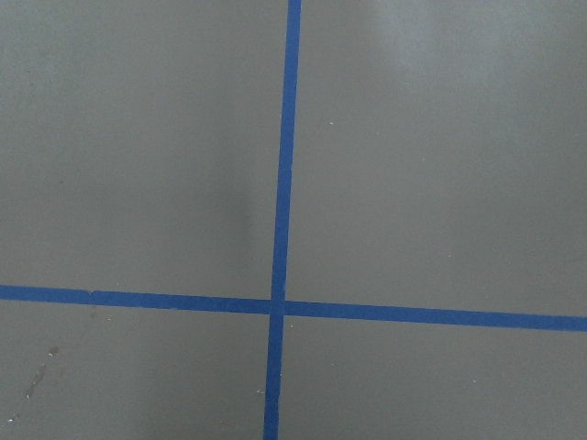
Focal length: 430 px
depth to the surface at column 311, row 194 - 31 centimeters
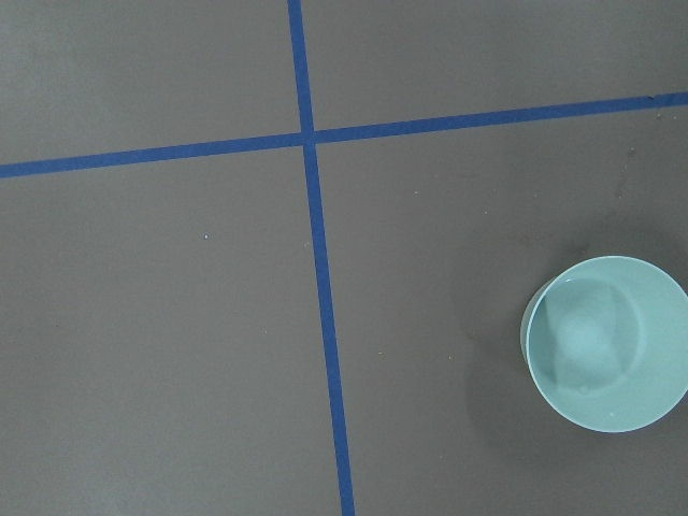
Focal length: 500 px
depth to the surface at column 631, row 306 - 38 centimeters
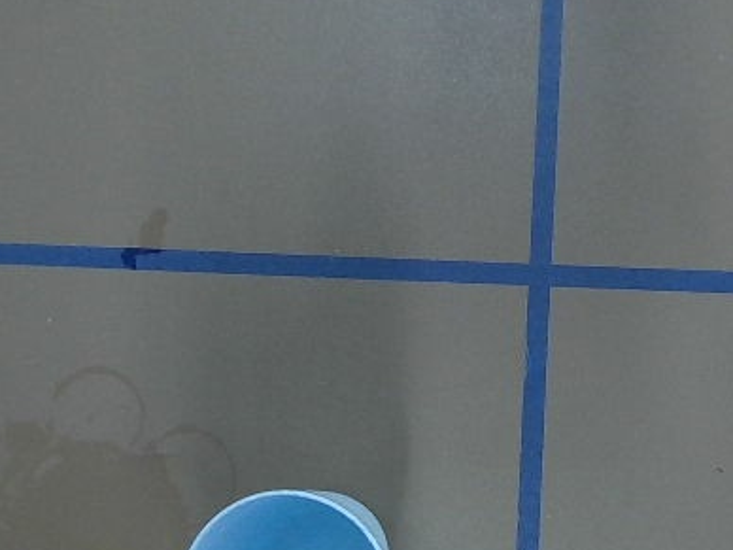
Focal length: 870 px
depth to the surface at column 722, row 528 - 37 centimeters
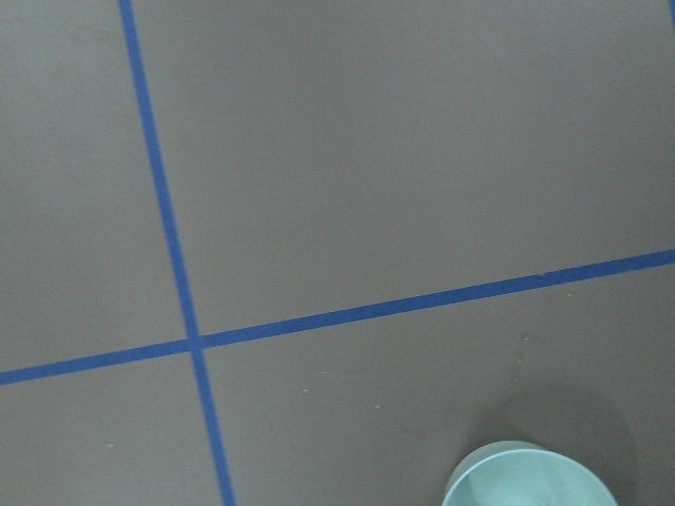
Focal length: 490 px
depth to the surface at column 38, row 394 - 39 centimeters
